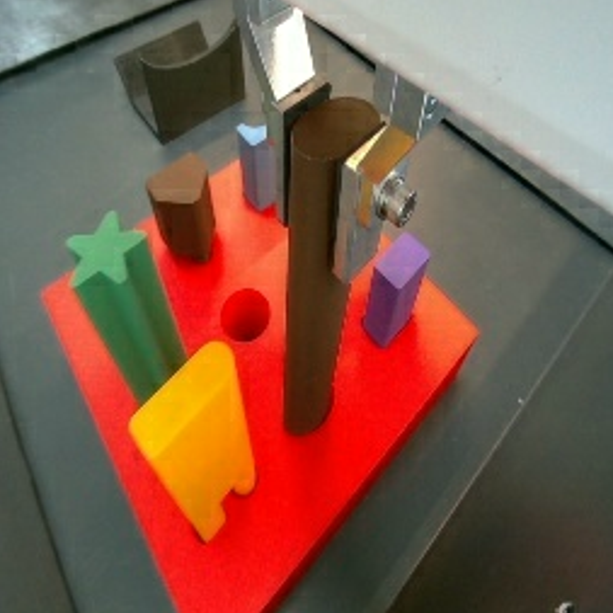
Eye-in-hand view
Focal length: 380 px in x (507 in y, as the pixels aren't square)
### From this vantage point, how far off is the yellow peg located at (197, 437)? [centimeters]
14.1 cm

### Check which of pixel (231, 156) and the tall dark brown peg located at (313, 275) is farther from the camera.
pixel (231, 156)

### Depth to the red board located at (362, 420), please. [centimeters]
24.0 cm

### Is pixel (393, 393) more than 10 cm from where the picture was taken? Write 1 for yes and 0 for no.
1

### Which one is more distant from the lens: pixel (582, 565) or pixel (69, 553)?
pixel (69, 553)

### Which object lies further away from the lens, the purple block located at (396, 287) or pixel (284, 59)?
the purple block located at (396, 287)

